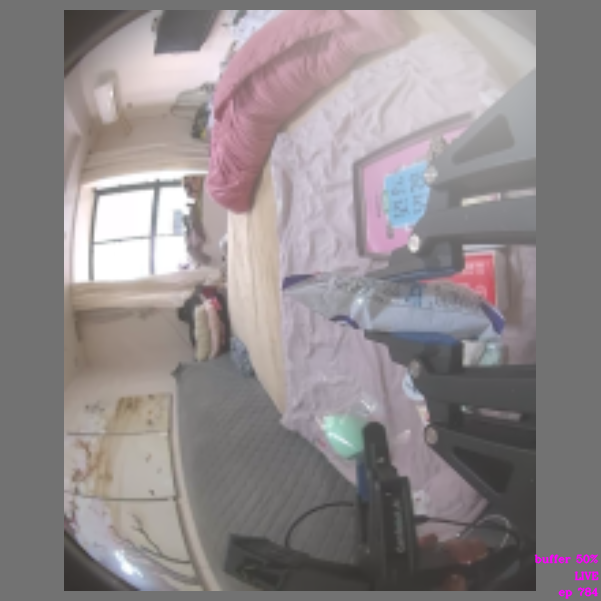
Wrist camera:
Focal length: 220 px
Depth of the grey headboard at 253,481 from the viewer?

roughly 0.646 meters

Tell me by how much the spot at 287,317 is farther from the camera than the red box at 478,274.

roughly 0.618 meters

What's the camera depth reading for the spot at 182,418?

roughly 1.141 meters

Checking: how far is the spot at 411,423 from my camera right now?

roughly 0.390 meters

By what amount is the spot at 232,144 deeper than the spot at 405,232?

roughly 0.441 meters

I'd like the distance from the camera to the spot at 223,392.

roughly 1.310 meters

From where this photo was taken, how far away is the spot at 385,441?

roughly 0.142 meters

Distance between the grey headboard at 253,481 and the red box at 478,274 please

roughly 0.944 meters

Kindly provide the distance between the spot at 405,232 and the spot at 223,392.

roughly 1.397 meters

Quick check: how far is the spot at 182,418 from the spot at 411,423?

roughly 1.387 meters

